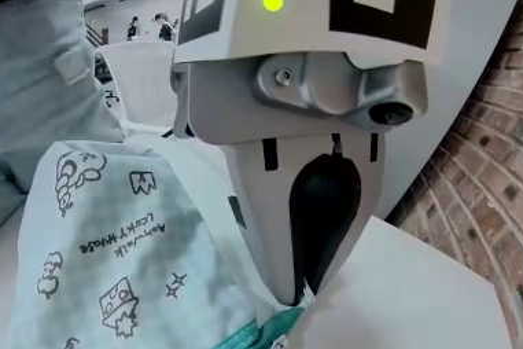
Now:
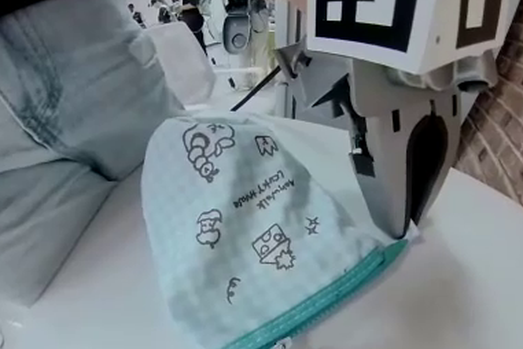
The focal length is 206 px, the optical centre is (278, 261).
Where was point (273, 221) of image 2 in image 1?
[124, 274]
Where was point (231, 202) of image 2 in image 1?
[76, 246]
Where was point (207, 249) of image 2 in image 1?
[43, 299]
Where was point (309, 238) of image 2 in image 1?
[165, 301]
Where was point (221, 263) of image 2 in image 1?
[59, 318]
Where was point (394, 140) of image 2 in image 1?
[268, 181]
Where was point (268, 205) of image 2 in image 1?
[126, 253]
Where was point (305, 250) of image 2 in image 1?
[153, 317]
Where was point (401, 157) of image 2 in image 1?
[282, 204]
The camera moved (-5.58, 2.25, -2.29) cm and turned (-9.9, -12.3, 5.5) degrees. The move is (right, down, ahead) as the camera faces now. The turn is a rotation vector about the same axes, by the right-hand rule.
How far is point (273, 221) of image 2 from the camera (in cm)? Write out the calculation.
Match in image 1: (124, 274)
Lens distortion: too large to triangulate
Depth by eye ≈ 13.5 cm
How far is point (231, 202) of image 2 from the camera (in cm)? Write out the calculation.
Match in image 1: (76, 246)
Lens distortion: too large to triangulate
Depth by eye ≈ 12.5 cm
